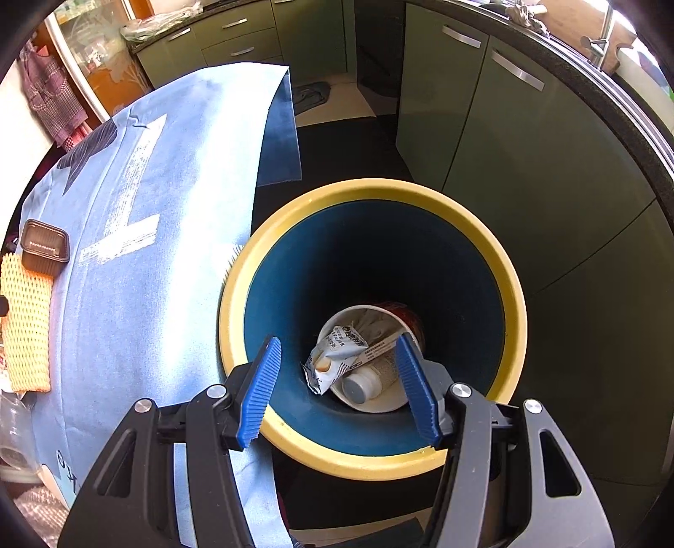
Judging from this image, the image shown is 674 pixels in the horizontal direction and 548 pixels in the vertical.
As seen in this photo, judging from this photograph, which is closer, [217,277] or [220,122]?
[217,277]

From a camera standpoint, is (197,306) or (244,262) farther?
(244,262)

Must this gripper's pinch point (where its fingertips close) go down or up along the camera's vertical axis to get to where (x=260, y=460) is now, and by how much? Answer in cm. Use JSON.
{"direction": "down", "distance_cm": 10.0}

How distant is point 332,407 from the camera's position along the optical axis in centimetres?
26.2

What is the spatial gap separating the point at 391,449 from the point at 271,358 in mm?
117

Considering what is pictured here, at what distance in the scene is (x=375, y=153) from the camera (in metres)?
1.04

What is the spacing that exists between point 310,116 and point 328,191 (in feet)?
4.38

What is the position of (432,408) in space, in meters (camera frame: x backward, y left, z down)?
(-0.070, -0.031, 0.041)

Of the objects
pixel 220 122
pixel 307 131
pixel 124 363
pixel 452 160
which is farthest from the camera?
pixel 307 131

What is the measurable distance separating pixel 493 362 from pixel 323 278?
196mm

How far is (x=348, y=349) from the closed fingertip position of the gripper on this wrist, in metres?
0.15

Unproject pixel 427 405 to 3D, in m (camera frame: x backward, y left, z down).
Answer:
(-0.073, -0.030, 0.041)

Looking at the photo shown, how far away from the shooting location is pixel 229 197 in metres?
0.20

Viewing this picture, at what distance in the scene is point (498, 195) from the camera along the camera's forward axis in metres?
0.45

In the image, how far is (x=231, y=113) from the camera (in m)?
0.22

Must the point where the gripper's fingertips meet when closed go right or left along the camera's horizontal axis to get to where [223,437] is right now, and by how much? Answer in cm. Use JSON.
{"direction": "left", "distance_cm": 3.4}

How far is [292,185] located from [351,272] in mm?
842

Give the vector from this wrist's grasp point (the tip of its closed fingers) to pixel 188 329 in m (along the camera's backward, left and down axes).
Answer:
(-0.014, 0.093, -0.004)

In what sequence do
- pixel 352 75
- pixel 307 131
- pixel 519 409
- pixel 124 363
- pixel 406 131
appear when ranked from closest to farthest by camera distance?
pixel 519 409 → pixel 124 363 → pixel 406 131 → pixel 307 131 → pixel 352 75

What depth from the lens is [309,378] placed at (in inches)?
11.03

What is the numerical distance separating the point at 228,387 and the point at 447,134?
0.72 metres

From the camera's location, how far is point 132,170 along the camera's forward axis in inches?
7.61

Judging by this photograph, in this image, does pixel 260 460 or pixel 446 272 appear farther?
pixel 446 272

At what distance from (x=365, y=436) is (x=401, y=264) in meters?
0.17

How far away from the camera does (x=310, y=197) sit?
0.679ft

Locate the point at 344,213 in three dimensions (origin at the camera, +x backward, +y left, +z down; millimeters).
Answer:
(-225, -9, -56)

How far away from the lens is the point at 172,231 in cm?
15.4
